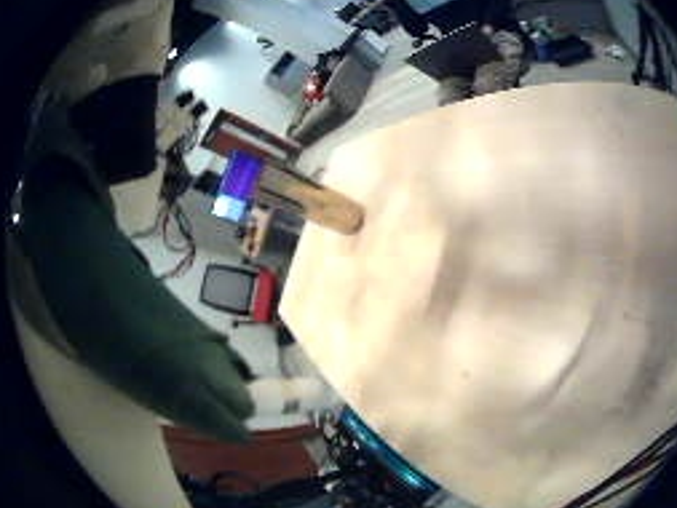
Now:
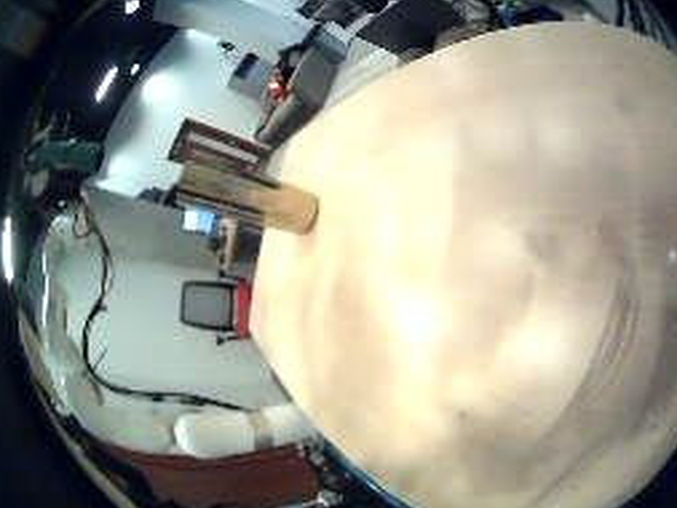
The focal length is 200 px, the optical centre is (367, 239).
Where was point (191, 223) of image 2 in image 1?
[220, 209]
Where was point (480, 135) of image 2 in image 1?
[508, 177]
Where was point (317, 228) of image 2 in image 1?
[361, 230]
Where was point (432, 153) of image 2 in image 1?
[470, 186]
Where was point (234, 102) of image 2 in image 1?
[268, 99]
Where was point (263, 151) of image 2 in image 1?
[293, 148]
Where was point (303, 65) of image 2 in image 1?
[340, 70]
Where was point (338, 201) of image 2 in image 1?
[382, 209]
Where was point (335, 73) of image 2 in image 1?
[371, 80]
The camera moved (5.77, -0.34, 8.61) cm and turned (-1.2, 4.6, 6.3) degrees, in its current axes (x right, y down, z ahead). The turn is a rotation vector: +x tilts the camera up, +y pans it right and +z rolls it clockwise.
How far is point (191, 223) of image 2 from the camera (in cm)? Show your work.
In image 1: (220, 209)
Lens distortion: too large to triangulate
Depth ~ 156.9 cm
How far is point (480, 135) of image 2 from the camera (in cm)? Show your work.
In image 1: (508, 177)
Lens distortion: too large to triangulate
Depth ~ 21.0 cm
